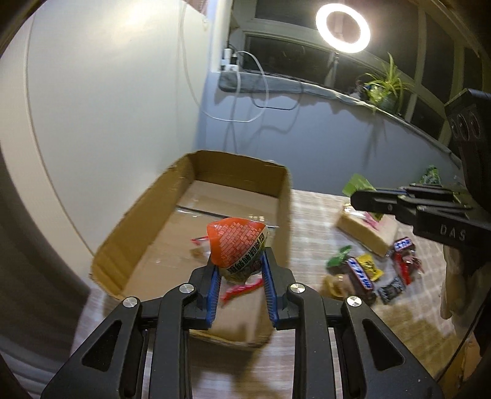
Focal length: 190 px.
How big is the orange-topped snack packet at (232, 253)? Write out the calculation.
Real size ≈ 3.6 cm
Edges: (228, 280), (239, 217)
Size in pixels = √((239 - 228)² + (280 - 217)²) = 64 px
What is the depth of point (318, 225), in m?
0.287
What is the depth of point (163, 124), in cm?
34.2
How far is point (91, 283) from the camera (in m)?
0.161
